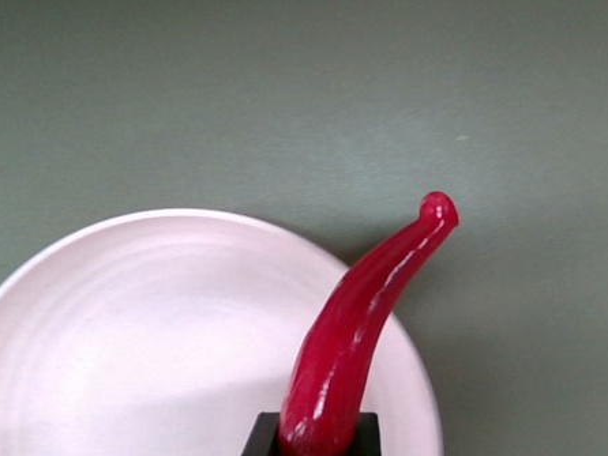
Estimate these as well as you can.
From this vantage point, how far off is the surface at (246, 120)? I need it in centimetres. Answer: ~23.4 centimetres
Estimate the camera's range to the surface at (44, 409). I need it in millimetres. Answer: ~228 millimetres
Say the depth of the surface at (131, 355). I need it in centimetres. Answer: ~23.0 centimetres
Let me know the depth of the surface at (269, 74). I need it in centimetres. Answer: ~23.3 centimetres
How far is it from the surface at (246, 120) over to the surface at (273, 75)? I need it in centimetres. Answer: ~2.3 centimetres
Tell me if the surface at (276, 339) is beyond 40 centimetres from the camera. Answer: no
